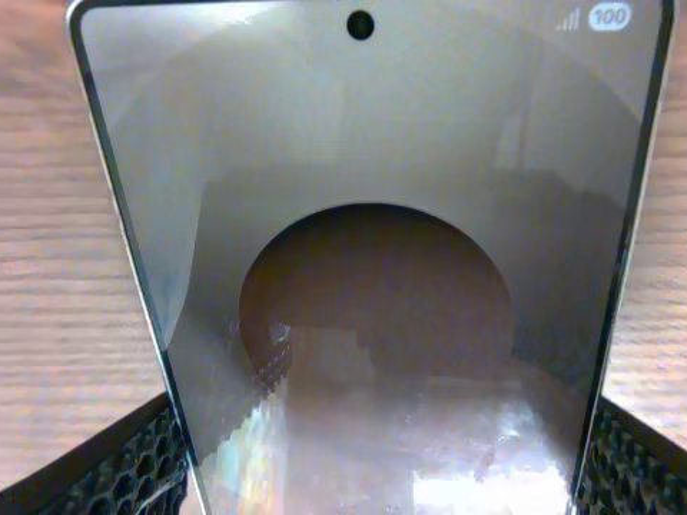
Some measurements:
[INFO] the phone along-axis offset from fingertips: 0.007 m
